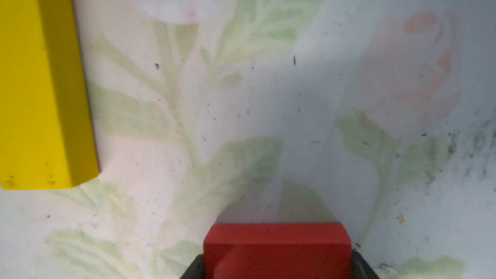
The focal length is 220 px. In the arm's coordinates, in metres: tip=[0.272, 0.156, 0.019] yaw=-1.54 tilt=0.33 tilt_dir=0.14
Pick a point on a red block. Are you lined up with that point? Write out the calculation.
Red block: pixel (277, 275)
Going straight down, the gripper lands at: (270, 259)
Gap right in the picture ≈ 0.003 m
Gap up in the picture ≈ 0.002 m
Picture right, in the arm's axes = (cos(yaw), sin(yaw)) = (cos(-1.54), sin(-1.54)) = (0.031, -1.000)
Picture up, in the arm's axes = (-sin(yaw), cos(yaw)) = (1.000, 0.031)
Move = gap right × picture right + gap up × picture up = 0.003 × (0.031, -1.000) + 0.002 × (1.000, 0.031) = (0.002, -0.003) m
Target = tip + move = (0.272, 0.156) + (0.002, -0.003) = (0.274, 0.153) m
Length of the move = √(0.002² + (-0.003)²) = 0.004 m
Lined up (within 0.02 m)? 0.004 < 0.02, so yes
